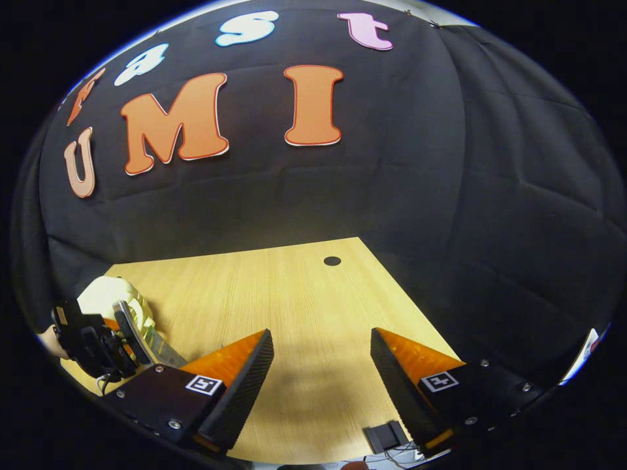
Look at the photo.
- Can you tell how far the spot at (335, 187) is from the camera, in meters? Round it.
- 0.65 meters
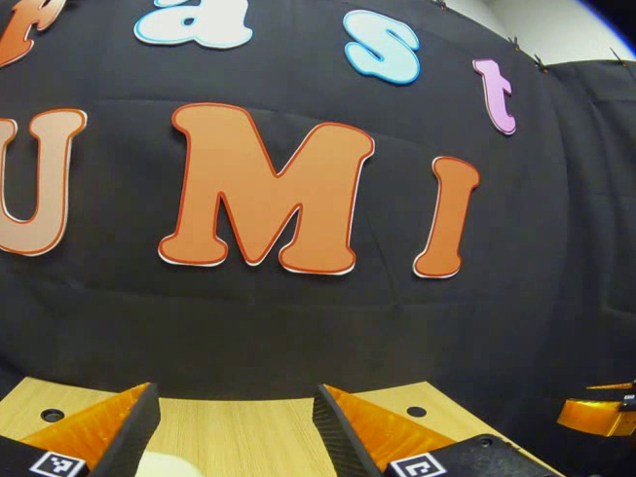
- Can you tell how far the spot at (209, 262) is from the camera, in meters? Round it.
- 0.48 meters
